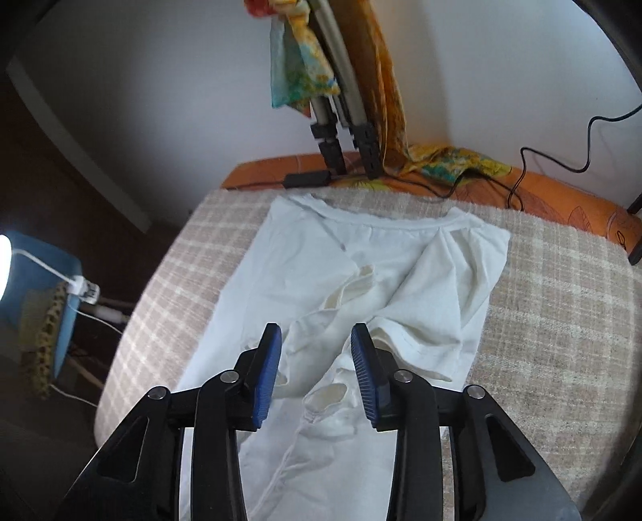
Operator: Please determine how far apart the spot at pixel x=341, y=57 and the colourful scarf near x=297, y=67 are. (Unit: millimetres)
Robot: 42 mm
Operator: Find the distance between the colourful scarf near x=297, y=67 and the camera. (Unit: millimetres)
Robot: 172 mm
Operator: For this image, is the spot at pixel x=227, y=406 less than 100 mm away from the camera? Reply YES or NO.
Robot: YES
